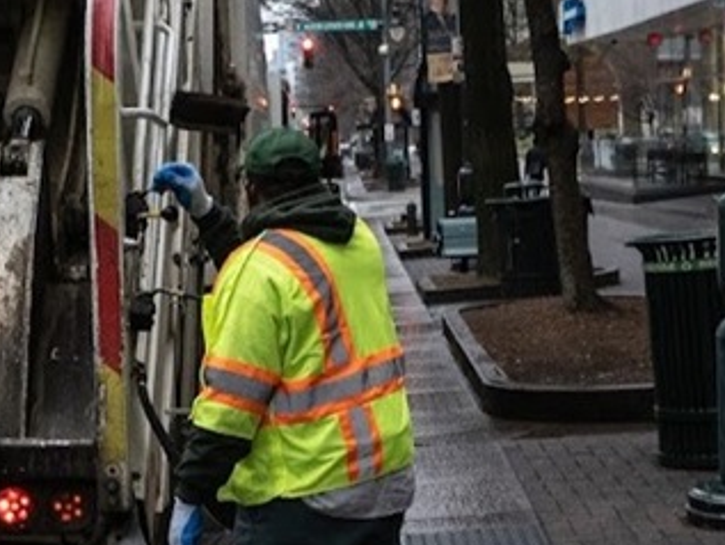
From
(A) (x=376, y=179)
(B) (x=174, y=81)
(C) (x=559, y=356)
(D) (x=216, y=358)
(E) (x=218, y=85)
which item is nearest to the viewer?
(D) (x=216, y=358)

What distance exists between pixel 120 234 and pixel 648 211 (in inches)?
1072

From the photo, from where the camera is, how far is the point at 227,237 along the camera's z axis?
184 inches

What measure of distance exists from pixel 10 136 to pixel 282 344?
1.67m

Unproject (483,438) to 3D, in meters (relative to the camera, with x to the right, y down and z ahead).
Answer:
(0.63, 0.87, 9.79)

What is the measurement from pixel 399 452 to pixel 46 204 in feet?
5.42

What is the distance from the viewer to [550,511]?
7.89 m

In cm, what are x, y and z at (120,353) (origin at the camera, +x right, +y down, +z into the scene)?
(-62, 21, 467)

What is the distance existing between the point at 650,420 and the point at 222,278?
600 centimetres

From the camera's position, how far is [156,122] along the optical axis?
5186mm

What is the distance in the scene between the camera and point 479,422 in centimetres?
1032

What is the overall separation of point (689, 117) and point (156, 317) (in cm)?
3255

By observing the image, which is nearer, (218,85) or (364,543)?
(364,543)

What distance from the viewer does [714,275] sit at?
8231mm

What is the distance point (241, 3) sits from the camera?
7.98m

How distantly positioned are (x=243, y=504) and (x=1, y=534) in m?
0.79

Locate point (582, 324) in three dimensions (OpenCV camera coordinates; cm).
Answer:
(146, 35, 1255)

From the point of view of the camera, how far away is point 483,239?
1704 centimetres

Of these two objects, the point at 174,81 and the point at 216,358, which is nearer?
the point at 216,358

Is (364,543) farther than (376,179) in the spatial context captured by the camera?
No

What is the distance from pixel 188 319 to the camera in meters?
5.83

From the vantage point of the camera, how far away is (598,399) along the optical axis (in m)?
9.94

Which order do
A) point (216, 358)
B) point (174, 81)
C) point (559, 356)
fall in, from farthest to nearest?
point (559, 356) → point (174, 81) → point (216, 358)
